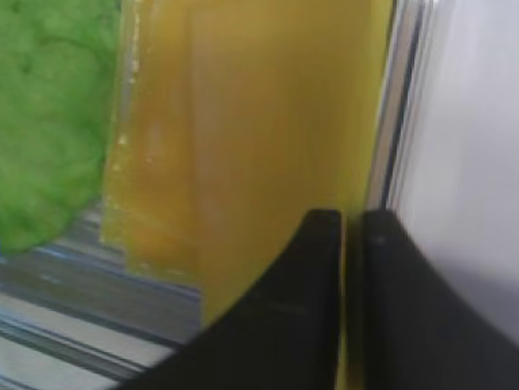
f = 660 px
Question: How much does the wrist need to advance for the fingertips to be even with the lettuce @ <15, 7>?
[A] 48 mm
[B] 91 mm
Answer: B

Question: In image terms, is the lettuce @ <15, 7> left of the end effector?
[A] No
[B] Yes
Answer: B

